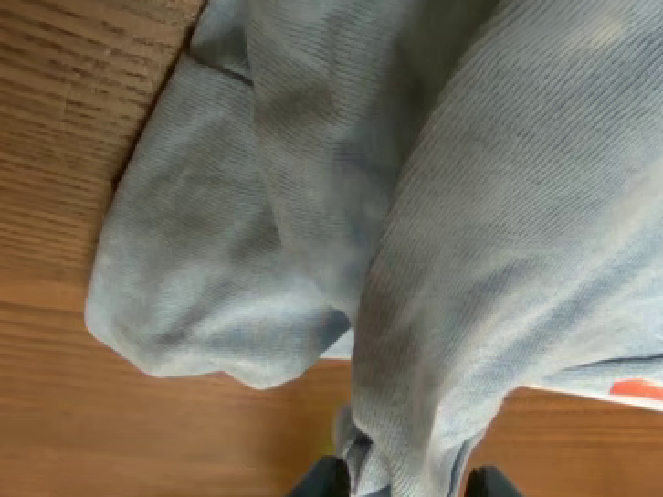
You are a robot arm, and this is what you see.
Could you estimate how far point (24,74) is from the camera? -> 12.2 centimeters.
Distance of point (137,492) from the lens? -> 29.7 centimeters.
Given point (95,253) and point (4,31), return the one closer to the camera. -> Point (4,31).
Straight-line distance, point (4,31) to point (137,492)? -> 24.3 centimeters.
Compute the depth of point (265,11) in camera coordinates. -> 10.5 centimeters.
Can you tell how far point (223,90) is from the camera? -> 12.0 centimeters.
